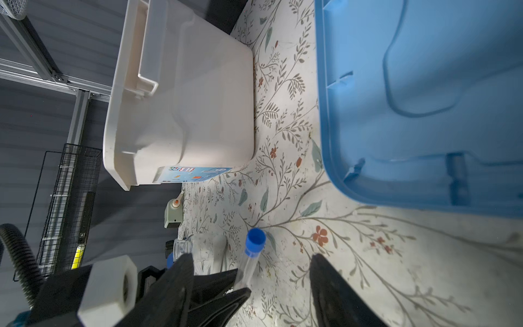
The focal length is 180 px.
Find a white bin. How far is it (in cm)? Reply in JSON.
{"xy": [178, 133], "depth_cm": 20.5}
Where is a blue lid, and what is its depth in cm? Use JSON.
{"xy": [255, 242], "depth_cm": 14.3}
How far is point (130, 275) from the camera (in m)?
0.134
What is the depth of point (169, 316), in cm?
6.9
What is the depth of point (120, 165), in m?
0.197
